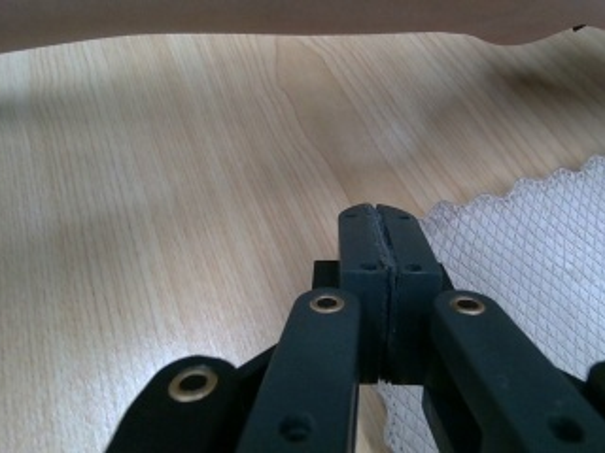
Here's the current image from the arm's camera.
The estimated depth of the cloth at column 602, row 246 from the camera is 0.13 meters.
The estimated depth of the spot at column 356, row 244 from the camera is 0.09 meters.
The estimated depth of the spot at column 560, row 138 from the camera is 0.15 meters.
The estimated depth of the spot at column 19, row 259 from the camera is 0.13 meters.
